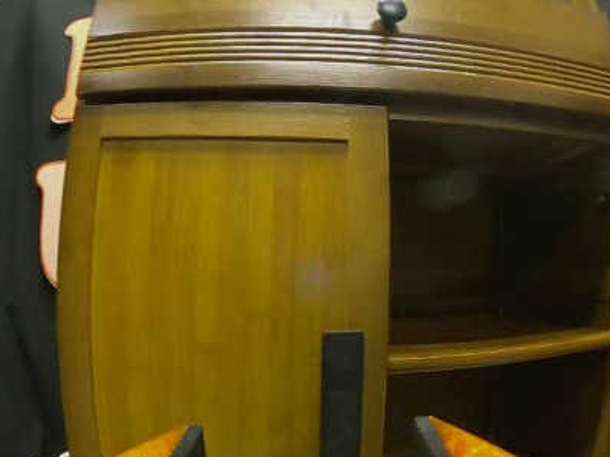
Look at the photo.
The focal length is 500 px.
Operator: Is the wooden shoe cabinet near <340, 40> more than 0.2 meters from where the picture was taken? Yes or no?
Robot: Yes
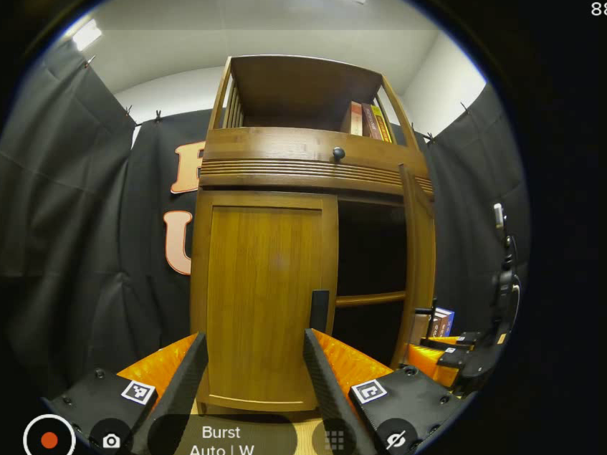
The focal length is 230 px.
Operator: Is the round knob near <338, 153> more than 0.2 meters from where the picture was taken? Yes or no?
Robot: Yes
